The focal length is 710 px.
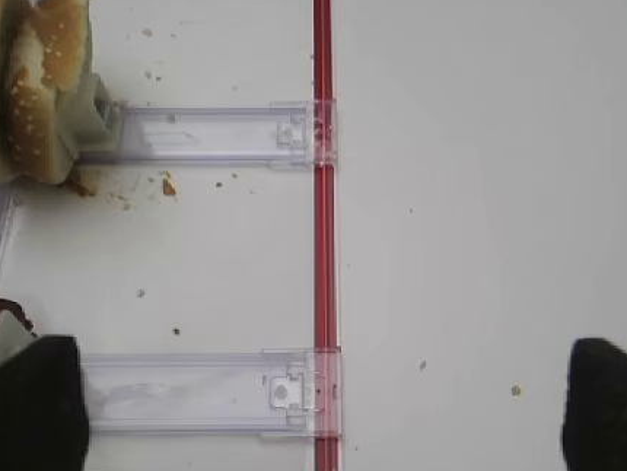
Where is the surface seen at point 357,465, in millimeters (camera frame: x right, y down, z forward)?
(19, 98, 312)

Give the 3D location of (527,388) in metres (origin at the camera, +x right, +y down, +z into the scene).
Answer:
(0.097, 0.069, 0.326)

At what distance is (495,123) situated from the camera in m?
0.38

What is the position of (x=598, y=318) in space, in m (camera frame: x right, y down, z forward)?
(0.135, 0.039, 0.339)

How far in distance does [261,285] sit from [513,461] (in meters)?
0.14

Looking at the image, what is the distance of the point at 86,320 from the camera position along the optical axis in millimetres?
339

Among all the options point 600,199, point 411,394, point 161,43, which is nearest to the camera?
point 411,394

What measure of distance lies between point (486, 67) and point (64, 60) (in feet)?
0.75

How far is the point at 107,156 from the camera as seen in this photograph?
375 mm

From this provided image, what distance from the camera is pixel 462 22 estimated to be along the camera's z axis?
0.41 meters

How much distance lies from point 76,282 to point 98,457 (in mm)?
82

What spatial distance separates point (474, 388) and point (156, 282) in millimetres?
157

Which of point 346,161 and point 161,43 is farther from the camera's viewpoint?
point 161,43

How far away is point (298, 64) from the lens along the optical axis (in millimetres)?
400

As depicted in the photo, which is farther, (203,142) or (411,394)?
(203,142)

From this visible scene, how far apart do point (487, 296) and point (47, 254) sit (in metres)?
0.21

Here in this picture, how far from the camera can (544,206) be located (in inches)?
14.31

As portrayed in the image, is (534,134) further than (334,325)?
Yes

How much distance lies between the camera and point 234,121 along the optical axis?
0.38 m

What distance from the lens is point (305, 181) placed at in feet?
1.21

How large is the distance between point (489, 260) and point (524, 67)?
12.3cm

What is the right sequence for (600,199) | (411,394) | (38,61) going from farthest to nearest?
1. (600,199)
2. (411,394)
3. (38,61)

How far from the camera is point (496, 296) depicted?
1.128 ft
